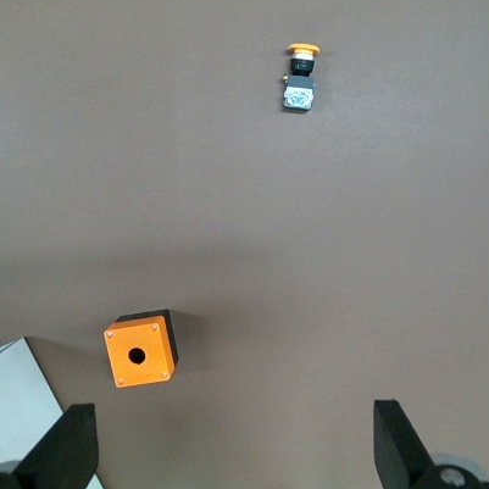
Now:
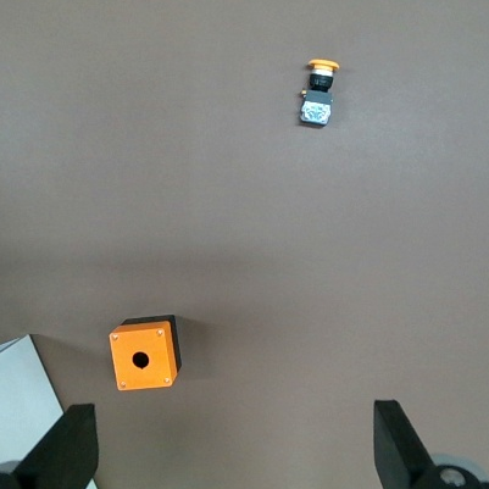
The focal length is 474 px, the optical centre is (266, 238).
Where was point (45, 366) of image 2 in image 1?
[42, 368]
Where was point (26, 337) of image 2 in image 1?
[20, 340]
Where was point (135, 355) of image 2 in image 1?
[131, 351]
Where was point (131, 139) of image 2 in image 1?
[113, 135]
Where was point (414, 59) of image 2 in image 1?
[394, 38]
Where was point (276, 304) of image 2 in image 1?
[269, 292]
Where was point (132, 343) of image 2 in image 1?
[127, 339]
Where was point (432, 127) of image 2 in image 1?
[416, 106]
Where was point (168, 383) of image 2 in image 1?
[166, 377]
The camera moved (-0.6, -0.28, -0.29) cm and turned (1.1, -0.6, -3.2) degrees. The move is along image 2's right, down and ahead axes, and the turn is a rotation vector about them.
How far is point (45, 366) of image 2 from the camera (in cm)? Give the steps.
Same point in image 1: (42, 368)
Lens distortion: small
With the camera's turn undone = (42, 368) rotated by (-1.1, 0.6, 3.2) degrees = (40, 365)
Parallax in x = 40 - 45 = -5 px, too small to triangulate
Estimated depth: about 67.2 cm
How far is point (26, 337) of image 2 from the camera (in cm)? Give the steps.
Same point in image 1: (20, 340)
Lens distortion: small
With the camera's turn undone = (20, 340) rotated by (-1.1, 0.6, 3.2) degrees = (20, 335)
Parallax in x = 20 - 26 = -6 px, too small to triangulate
Estimated depth: about 65.6 cm
